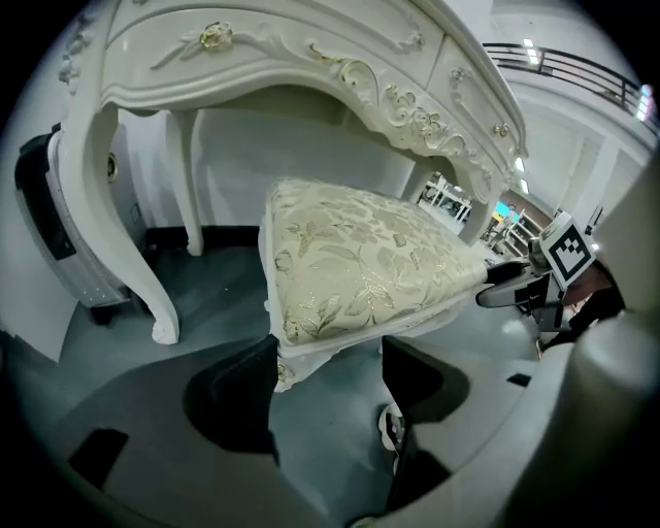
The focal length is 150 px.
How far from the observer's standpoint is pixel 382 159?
58.1cm

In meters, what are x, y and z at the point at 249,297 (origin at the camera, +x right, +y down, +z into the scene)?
(-0.278, 0.122, 0.484)

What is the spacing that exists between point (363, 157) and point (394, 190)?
25.5 cm

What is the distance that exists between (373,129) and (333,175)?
0.453 m

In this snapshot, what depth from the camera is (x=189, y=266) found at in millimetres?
478

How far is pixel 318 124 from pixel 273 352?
0.619 metres

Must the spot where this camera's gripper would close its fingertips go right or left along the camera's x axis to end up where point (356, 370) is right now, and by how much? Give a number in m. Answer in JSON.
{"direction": "right", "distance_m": 0.067}

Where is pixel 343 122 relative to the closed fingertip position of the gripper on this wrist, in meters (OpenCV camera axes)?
(0.026, -0.422, 0.218)

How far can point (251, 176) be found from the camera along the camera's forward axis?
18.88 inches

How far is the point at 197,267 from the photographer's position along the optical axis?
0.489 m

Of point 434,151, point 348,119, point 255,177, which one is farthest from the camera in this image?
point 255,177

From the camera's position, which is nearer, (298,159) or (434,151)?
(434,151)

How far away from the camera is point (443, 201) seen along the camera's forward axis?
16.574ft

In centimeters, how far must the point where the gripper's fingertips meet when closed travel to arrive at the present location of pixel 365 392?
42.3

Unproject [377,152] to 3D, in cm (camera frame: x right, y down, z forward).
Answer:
(19.4, -45.6, 55.3)

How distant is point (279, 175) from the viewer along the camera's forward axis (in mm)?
515

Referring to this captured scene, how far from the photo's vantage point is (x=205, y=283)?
462mm

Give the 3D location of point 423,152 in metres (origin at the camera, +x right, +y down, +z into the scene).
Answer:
(0.146, -0.174, 0.194)

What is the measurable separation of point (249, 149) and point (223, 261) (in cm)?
42.9

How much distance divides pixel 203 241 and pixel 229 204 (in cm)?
19.6

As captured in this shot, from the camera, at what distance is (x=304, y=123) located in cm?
40.8

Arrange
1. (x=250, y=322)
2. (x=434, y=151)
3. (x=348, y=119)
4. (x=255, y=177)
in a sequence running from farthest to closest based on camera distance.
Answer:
(x=255, y=177)
(x=250, y=322)
(x=348, y=119)
(x=434, y=151)

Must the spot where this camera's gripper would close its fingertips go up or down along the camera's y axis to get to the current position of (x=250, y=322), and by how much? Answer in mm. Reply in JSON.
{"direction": "down", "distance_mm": 133}

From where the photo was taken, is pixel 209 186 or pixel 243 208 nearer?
pixel 209 186

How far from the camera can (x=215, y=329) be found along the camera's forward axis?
1.224 feet

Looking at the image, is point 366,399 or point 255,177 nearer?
point 366,399

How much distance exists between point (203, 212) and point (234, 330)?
457 mm
